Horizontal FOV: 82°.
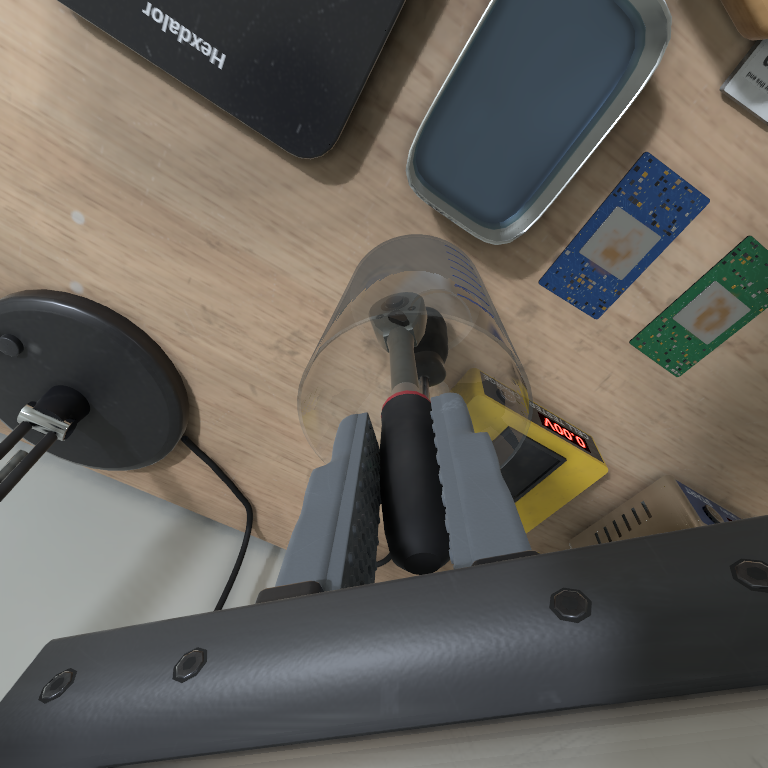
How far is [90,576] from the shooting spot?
0.38 meters

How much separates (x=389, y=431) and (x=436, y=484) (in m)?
0.03

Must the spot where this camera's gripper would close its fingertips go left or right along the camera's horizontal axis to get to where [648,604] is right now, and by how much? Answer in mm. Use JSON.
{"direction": "right", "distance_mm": 23}

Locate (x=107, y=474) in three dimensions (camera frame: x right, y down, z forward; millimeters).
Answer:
(-267, 87, 426)

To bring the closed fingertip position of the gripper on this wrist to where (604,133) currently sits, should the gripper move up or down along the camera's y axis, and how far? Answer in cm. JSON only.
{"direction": "up", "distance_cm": 13.8}

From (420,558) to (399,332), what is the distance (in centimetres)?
11.8

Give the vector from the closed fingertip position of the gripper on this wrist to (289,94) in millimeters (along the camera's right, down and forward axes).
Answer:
(-56, -164, 75)

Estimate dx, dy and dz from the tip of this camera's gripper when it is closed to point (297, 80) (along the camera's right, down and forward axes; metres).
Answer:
(-0.051, -0.169, 0.071)

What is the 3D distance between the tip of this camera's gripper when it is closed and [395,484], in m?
0.03

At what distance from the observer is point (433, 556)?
0.12m

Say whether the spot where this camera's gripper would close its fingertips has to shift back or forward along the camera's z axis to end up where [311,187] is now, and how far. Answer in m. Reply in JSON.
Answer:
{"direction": "forward", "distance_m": 0.116}

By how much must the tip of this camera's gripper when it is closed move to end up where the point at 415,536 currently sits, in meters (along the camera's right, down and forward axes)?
(0.001, 0.024, -0.037)

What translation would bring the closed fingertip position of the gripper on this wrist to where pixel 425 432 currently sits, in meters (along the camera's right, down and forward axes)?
(0.006, 0.000, -0.007)

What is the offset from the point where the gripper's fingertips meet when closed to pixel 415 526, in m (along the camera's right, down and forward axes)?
(0.001, 0.022, -0.035)

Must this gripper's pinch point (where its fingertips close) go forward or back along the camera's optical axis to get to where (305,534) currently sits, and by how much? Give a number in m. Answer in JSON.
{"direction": "back", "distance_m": 0.054}

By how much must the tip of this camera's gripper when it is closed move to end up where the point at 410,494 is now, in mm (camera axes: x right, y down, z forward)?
(0, 16, -28)

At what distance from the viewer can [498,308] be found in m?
0.30

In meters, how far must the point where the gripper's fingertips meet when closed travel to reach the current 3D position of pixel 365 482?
0.04

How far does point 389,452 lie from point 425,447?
0.01 m

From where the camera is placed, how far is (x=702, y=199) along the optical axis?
0.841 feet
